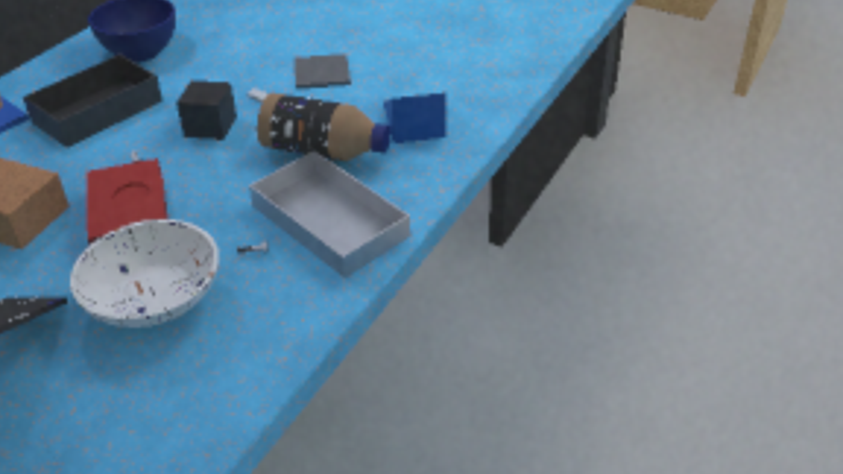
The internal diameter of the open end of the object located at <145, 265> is 11.5 cm.
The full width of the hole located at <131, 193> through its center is 3.5 cm.
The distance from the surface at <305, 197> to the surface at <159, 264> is 15.8 cm.
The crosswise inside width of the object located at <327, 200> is 7.8 cm.
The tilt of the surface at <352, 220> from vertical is 89°.
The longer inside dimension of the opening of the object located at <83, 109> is 11.9 cm.
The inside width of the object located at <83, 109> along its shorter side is 7.0 cm.
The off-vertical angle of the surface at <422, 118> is 0°.
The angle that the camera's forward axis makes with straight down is 48°.
